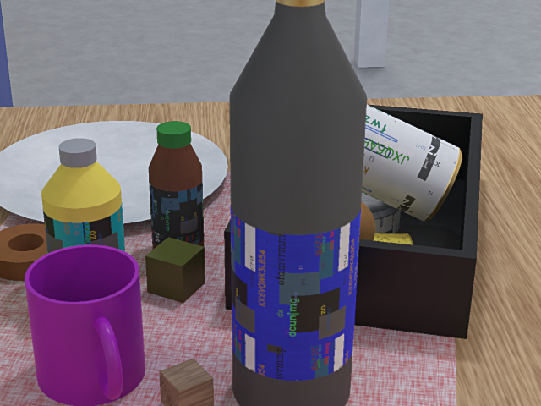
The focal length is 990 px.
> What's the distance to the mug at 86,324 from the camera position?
The distance between the lens and the mug at 86,324 is 0.686 meters.
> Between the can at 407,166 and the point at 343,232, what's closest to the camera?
Between the can at 407,166 and the point at 343,232, the one that comes first in depth is the point at 343,232.
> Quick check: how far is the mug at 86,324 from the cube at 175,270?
Straight-line distance, the mug at 86,324 to the cube at 175,270: 0.153 meters.
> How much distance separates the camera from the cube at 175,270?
The depth at the cube at 175,270 is 0.829 meters.
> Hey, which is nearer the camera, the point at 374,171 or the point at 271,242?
Between the point at 374,171 and the point at 271,242, the lens is nearest to the point at 271,242.
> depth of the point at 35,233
The z-distance from the camera to the point at 35,233 is 0.908 meters.
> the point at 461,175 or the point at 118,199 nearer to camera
When the point at 461,175 and the point at 118,199 are compared by distance to the camera, the closer is the point at 118,199.
